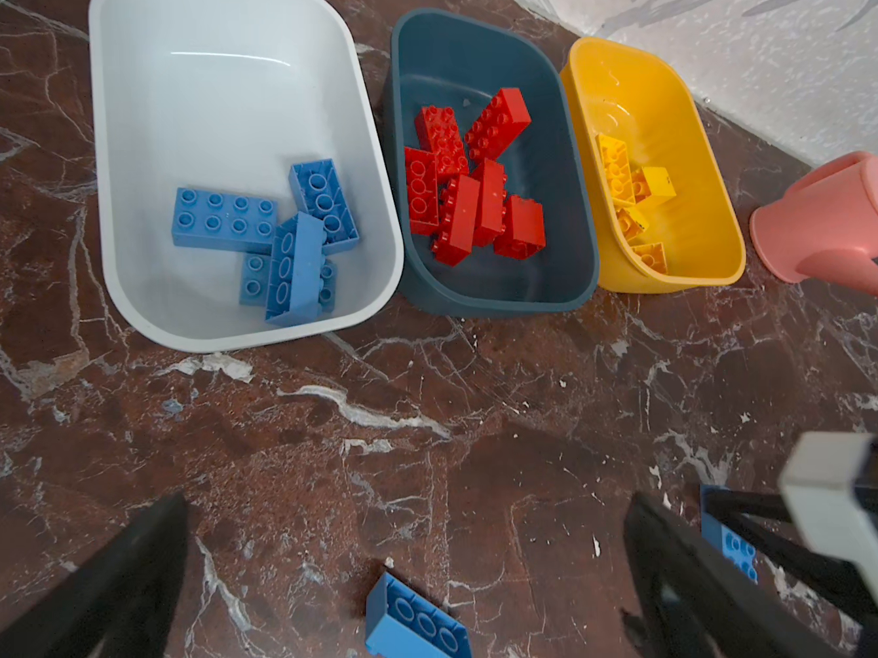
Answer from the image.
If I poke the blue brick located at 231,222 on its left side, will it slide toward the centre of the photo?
yes
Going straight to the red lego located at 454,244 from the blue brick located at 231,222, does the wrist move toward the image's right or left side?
right
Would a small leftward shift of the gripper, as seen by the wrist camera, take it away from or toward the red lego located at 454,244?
away from
